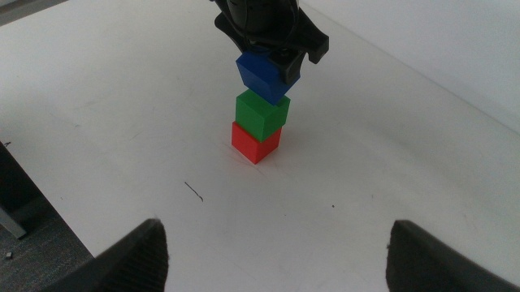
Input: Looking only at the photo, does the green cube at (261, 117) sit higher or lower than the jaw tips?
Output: Higher
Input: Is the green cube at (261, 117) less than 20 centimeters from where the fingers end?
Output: No
